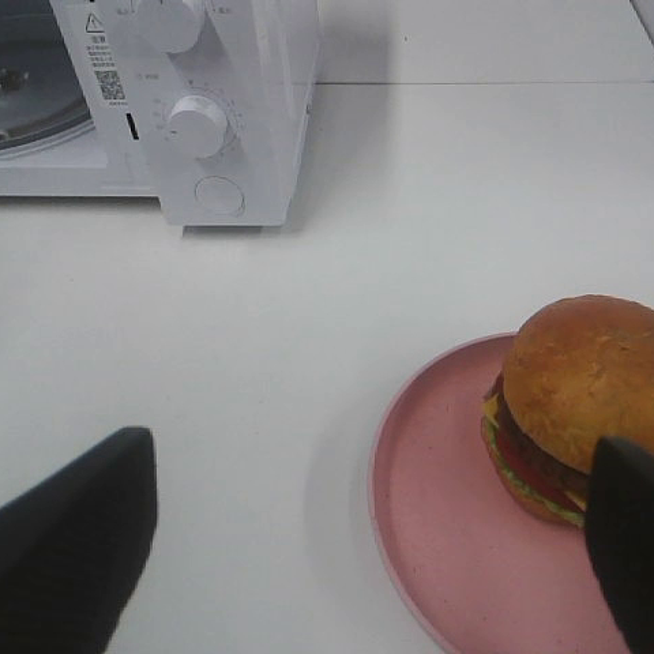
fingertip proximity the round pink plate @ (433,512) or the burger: burger
